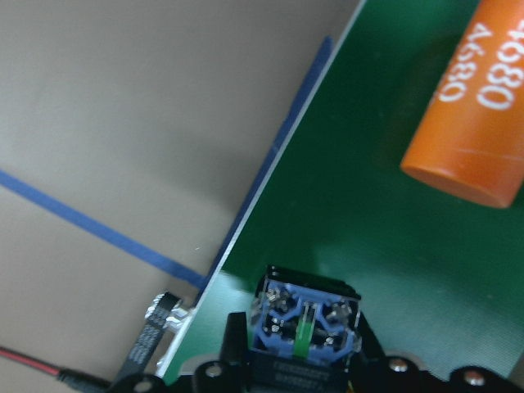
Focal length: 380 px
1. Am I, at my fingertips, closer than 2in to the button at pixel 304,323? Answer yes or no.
yes
